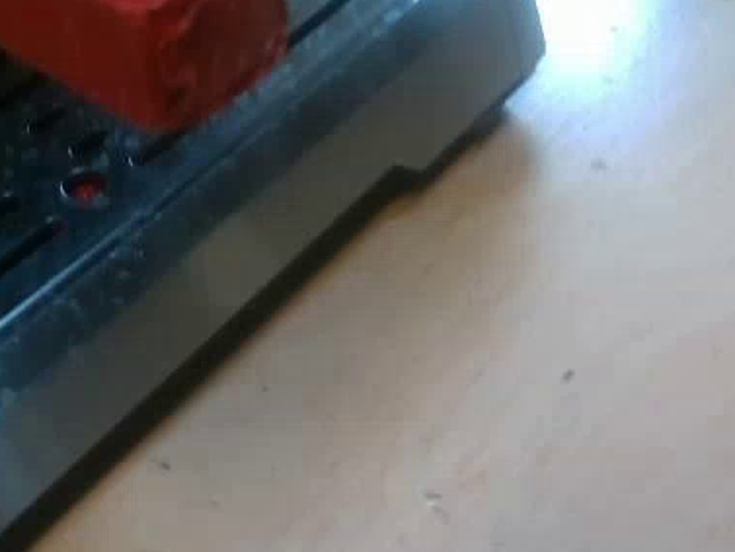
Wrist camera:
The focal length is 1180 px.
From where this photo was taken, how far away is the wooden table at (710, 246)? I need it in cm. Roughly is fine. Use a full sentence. Looking through the camera, the wooden table at (710, 246) is about 34 centimetres away.
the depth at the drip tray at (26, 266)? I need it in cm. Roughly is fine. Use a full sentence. The range from the camera to the drip tray at (26, 266) is 28 centimetres.
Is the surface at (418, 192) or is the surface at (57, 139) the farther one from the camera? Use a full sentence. Depth comparison of the surface at (418, 192) and the surface at (57, 139): the farther is the surface at (418, 192).
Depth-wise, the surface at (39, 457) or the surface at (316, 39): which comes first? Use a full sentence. When the surface at (39, 457) and the surface at (316, 39) are compared by distance to the camera, the closer is the surface at (39, 457).
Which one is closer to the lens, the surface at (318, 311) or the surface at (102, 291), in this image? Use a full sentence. When the surface at (318, 311) and the surface at (102, 291) are compared by distance to the camera, the closer is the surface at (102, 291).
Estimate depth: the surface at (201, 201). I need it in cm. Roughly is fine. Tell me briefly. The surface at (201, 201) sits 29 centimetres from the camera.
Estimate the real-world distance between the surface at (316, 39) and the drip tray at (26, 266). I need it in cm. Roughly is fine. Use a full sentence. The distance of the surface at (316, 39) from the drip tray at (26, 266) is about 11 centimetres.
